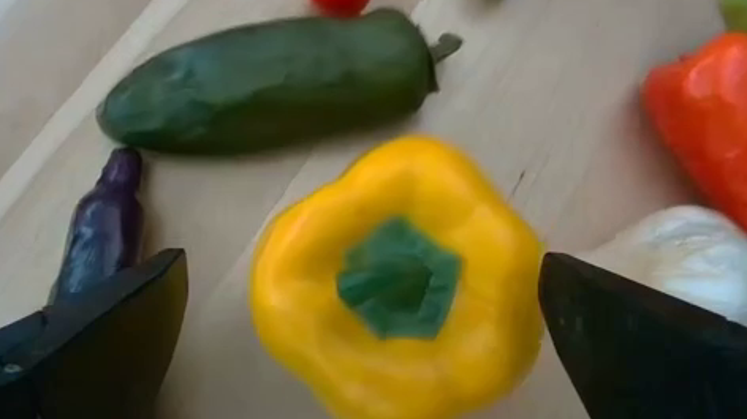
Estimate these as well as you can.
1. A speaker who always confuses left and right asks for 'the left one' of the dark green cucumber and the yellow pepper seen at x=396, y=280 in this picture. Which do they actually want, the dark green cucumber or the yellow pepper seen at x=396, y=280?
the yellow pepper
2. In the camera image, is it false that the dark green cucumber isn't on the yellow pepper seen at x=396, y=280's left?
yes
3. If the items were listed from top to bottom as they appear in the image, would the yellow pepper seen at x=396, y=280 come before the dark green cucumber?
no
4. Considering only the dark green cucumber and the yellow pepper seen at x=396, y=280, is the dark green cucumber in the foreground or the background?
the background
